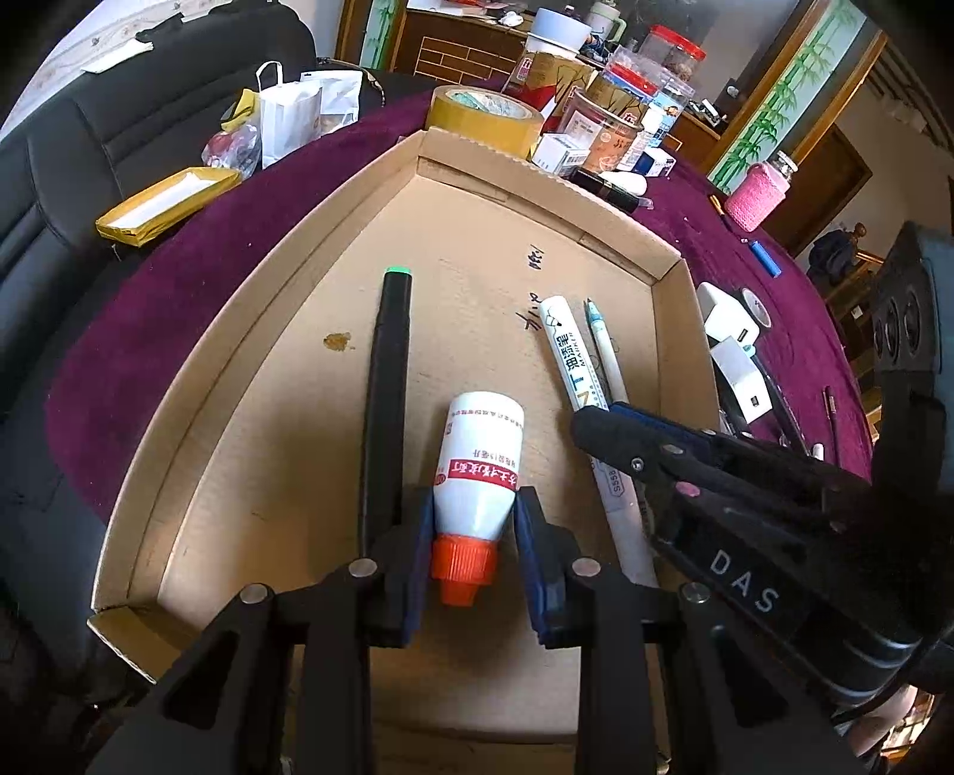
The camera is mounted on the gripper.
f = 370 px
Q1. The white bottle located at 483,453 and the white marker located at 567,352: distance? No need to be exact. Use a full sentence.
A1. The white bottle and the white marker located at 567,352 sit about 7 cm from each other.

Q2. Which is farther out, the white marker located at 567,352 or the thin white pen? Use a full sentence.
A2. Between the white marker located at 567,352 and the thin white pen, the one lying at greater depth is the thin white pen.

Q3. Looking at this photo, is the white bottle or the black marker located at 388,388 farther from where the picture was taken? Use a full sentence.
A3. Ranking the white bottle and the black marker located at 388,388 by depth, the farther comes out as the black marker.

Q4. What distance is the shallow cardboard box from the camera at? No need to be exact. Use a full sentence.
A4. Looking through the camera, the shallow cardboard box is about 11 cm away.

